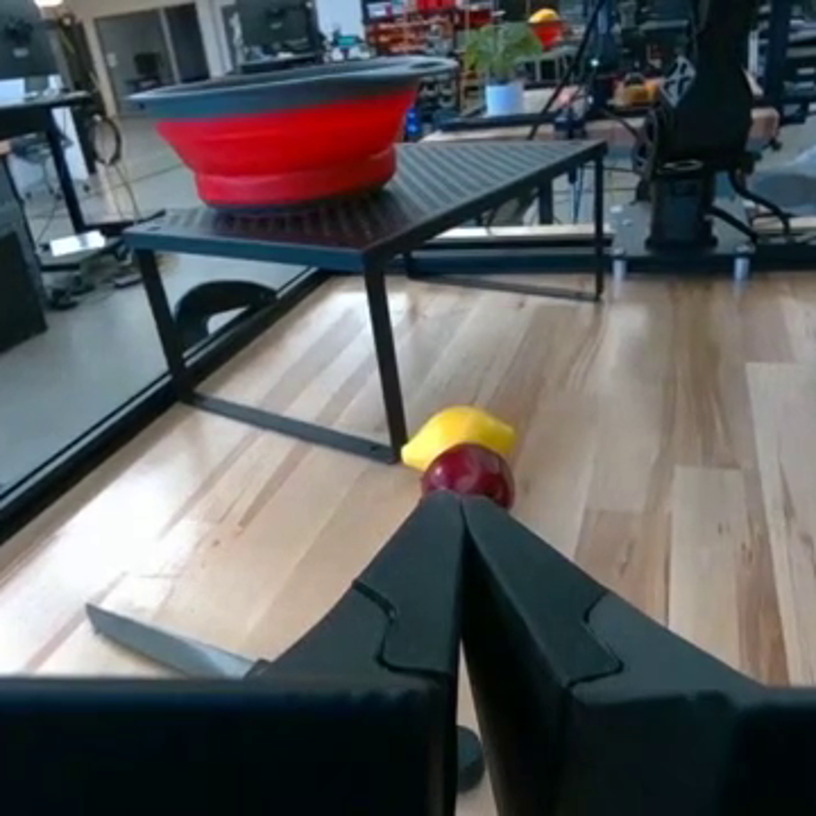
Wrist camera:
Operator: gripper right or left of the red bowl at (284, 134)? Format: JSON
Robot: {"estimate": "right"}
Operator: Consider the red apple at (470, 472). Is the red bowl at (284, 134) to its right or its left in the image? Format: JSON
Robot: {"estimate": "left"}
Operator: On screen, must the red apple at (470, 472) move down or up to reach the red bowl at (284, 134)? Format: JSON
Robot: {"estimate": "up"}
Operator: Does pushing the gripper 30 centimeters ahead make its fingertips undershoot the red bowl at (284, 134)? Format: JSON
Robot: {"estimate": true}
